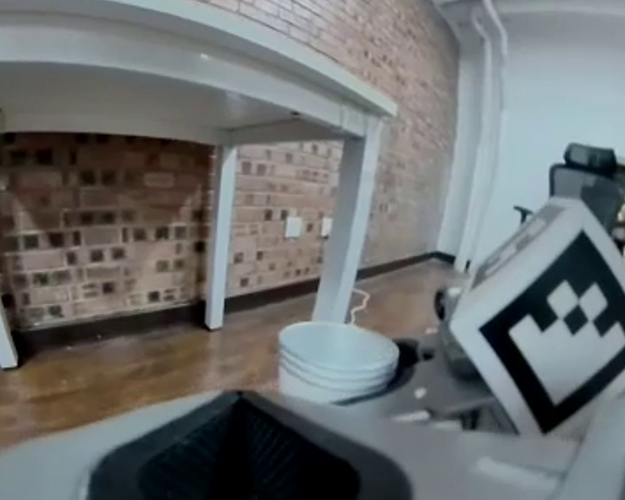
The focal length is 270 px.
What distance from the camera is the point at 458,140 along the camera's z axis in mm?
2523

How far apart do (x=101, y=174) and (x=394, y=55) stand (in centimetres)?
168.1

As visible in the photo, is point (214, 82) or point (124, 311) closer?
point (214, 82)

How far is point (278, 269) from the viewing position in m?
1.16

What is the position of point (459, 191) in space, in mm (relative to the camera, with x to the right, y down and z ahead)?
(1440, -552, 2588)

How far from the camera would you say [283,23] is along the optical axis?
0.86 m

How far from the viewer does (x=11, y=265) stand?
0.40 metres

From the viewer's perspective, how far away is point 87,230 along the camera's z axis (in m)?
0.55

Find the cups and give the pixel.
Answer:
[341,357]

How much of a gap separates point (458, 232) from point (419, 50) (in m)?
1.66

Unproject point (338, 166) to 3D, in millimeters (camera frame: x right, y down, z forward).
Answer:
(130, -391, 1283)

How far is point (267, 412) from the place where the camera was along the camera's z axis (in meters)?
0.08

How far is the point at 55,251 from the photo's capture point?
1.604ft

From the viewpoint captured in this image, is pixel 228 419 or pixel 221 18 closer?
pixel 228 419

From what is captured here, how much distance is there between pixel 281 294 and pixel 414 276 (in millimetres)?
1197

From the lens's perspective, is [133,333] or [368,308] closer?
[133,333]

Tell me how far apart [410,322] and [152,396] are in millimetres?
1125

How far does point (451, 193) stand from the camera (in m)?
2.65
